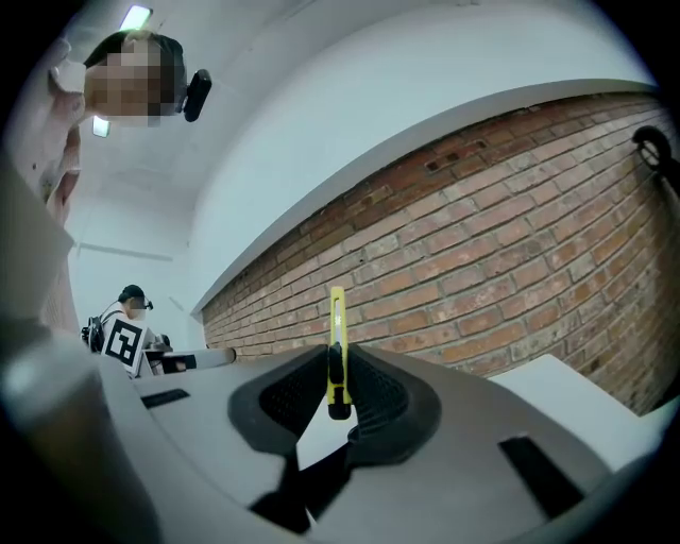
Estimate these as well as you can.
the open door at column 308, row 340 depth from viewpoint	Open door not visible.
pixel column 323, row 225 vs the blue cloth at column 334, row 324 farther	No blue cloth in view.
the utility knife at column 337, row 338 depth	112 millimetres.
